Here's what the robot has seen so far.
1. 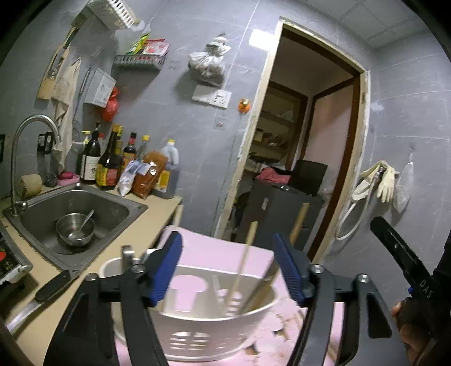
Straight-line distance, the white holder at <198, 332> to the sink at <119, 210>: 55.5 centimetres.
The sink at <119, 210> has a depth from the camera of 53.6 centimetres.
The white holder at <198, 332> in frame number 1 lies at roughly 12.1 centimetres from the camera.
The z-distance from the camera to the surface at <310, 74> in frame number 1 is 164.4 centimetres.
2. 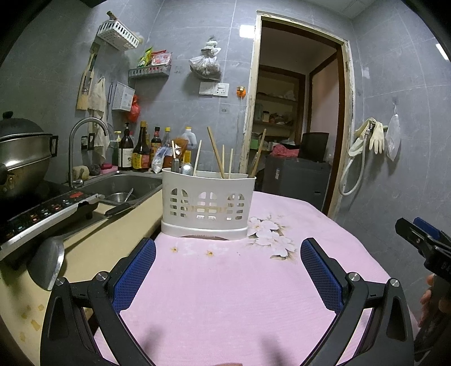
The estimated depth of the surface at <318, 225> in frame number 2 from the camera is 44.4 centimetres.
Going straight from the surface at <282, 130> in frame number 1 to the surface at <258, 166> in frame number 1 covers 60.6 centimetres.
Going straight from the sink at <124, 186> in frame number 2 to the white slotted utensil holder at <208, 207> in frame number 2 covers 66.4 centimetres.
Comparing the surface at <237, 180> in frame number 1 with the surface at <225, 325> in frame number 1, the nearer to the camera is the surface at <225, 325> in frame number 1.
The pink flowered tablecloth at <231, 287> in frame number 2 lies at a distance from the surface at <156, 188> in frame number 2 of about 47.3 centimetres.
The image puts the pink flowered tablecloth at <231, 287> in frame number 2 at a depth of 21.3 centimetres.
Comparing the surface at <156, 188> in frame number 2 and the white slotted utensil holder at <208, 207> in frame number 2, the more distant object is the surface at <156, 188> in frame number 2.
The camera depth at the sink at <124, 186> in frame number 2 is 77.2 centimetres.
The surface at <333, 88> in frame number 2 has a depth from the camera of 126.9 centimetres.
